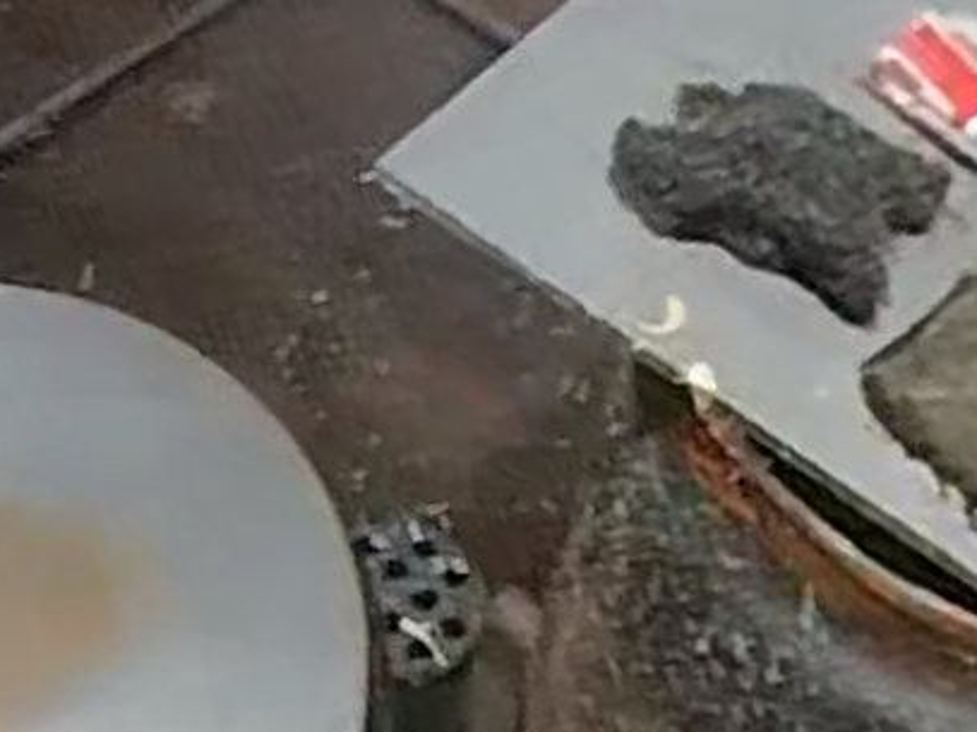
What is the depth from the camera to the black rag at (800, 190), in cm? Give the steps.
Edges: (620, 124), (892, 249)
Physical span across the line of sight ≈ 12.8 cm
Span in pixels = √((892 − 620)² + (249 − 124)²) = 299 px
Focal length ≈ 1710 px
Distance from the camera = focal length × physical span ÷ span in pixels = 1710 × 12.8 ÷ 299 = 73.2 cm
